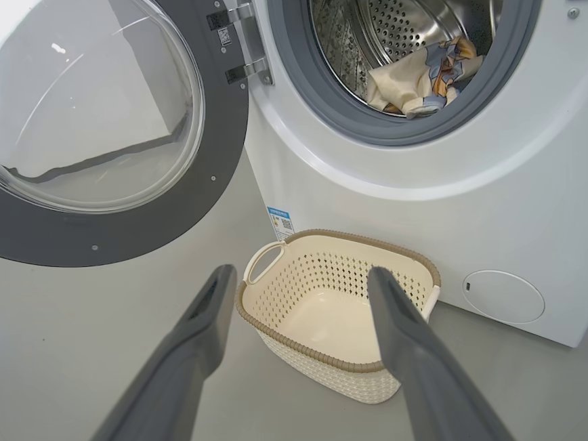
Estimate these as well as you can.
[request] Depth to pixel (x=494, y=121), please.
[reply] I'd say 35 centimetres.
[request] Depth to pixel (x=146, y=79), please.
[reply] I'd say 41 centimetres.
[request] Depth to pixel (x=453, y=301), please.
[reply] I'd say 52 centimetres.
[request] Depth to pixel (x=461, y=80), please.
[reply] I'd say 45 centimetres.
